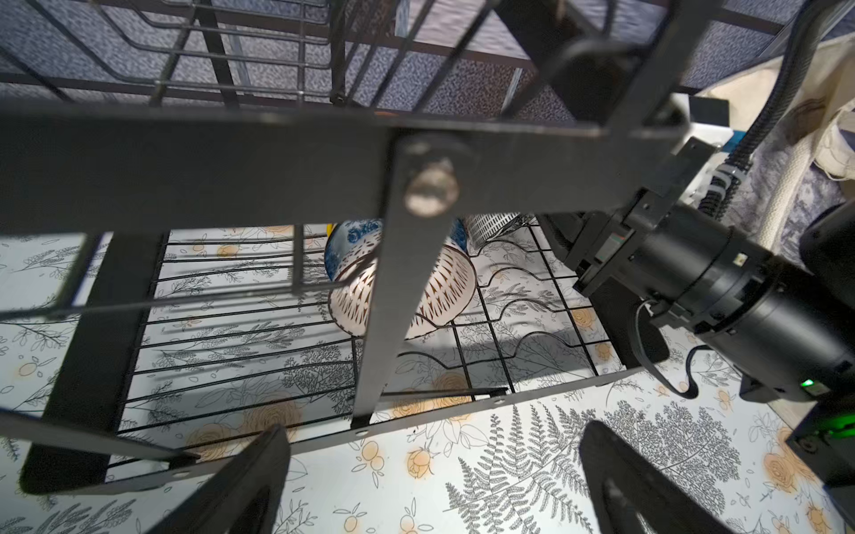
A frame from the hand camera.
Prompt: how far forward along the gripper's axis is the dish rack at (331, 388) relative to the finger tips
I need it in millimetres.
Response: about 115 mm

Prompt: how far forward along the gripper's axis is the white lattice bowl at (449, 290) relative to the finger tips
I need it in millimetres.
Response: about 164 mm

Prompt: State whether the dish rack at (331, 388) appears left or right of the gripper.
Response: left

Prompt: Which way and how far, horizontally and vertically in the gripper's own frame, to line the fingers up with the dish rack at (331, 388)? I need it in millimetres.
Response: left 83 mm, down 107 mm

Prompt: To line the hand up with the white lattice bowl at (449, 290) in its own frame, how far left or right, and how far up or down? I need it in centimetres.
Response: right 1.5 cm, down 5.0 cm

